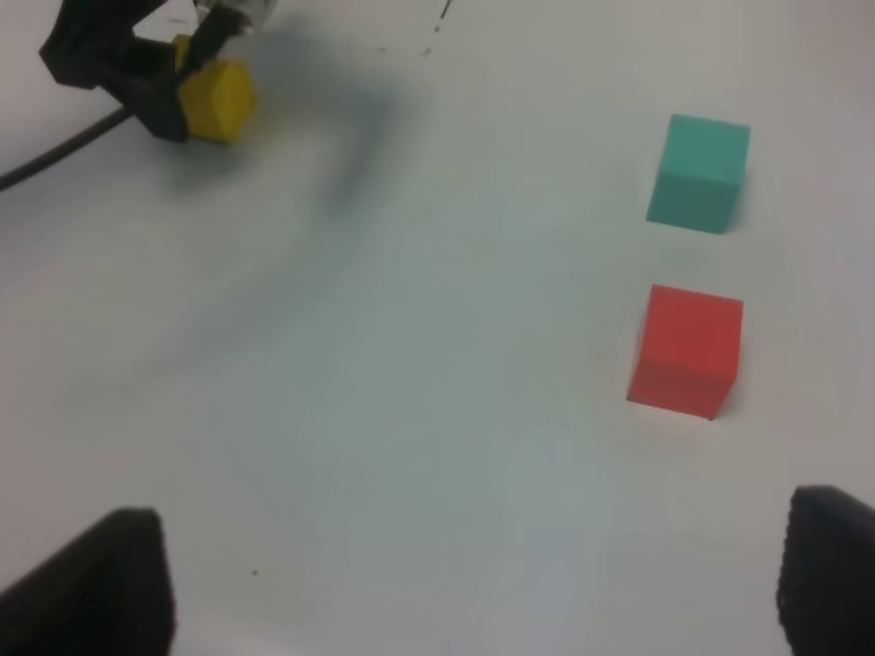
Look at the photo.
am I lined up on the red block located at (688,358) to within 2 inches no
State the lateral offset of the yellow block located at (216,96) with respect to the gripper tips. 4.8 inches left
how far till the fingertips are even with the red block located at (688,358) about 8.6 inches
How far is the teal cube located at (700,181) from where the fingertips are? about 13.0 inches
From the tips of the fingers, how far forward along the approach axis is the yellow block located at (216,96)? about 14.4 inches
